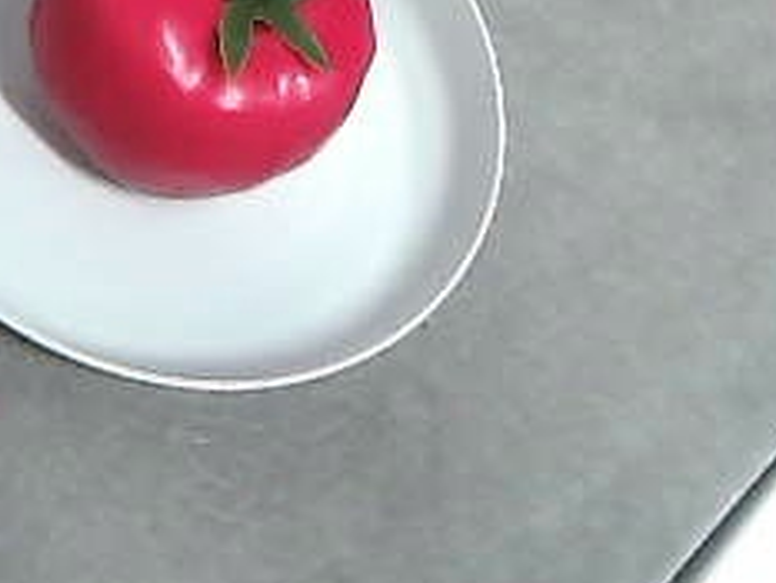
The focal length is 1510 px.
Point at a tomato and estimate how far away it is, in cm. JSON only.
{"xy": [204, 41], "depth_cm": 34.8}
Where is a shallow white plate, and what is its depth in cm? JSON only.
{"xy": [278, 284], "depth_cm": 39.5}
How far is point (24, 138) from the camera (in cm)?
38.4
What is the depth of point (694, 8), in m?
0.497
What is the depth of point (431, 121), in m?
0.432
